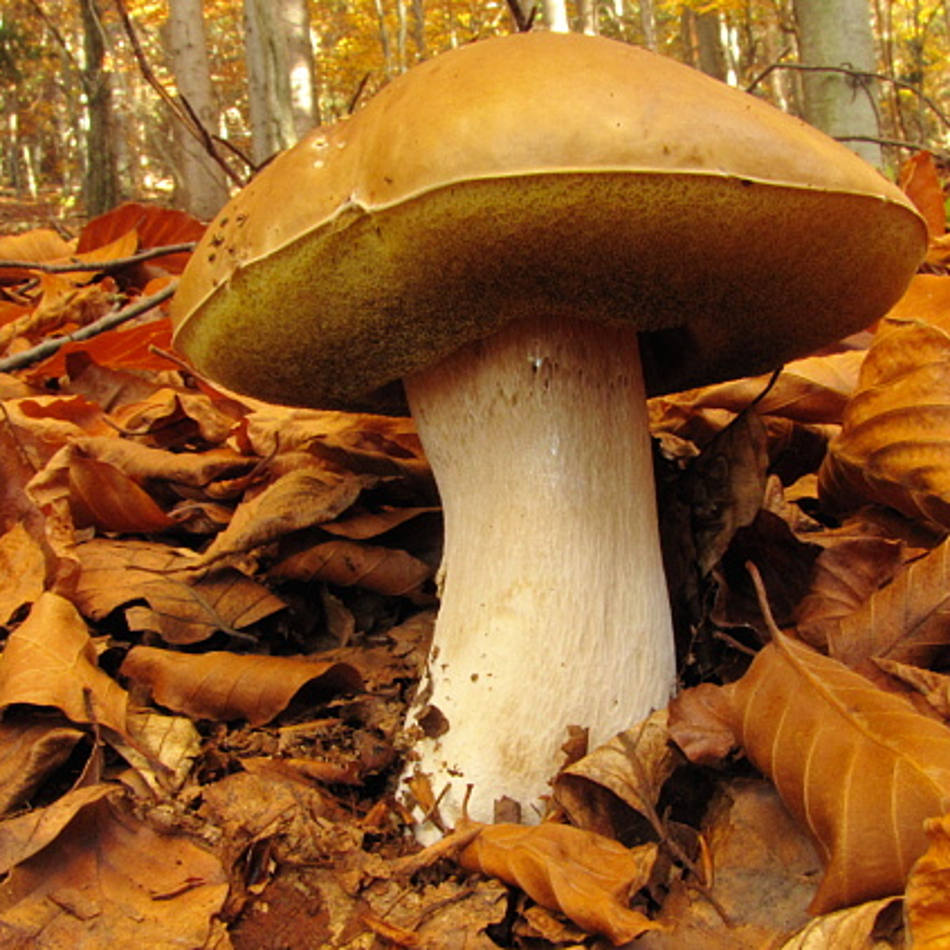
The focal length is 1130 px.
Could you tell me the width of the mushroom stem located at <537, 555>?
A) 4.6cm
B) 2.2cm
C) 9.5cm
A
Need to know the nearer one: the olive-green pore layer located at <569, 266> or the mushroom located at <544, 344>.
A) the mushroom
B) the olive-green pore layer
B
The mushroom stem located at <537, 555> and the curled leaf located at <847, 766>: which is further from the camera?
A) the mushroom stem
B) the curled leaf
A
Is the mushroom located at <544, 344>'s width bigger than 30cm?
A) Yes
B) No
B
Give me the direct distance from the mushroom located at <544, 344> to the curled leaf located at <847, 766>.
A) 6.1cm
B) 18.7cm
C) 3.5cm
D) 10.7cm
D
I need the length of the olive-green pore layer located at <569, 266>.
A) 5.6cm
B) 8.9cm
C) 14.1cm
C
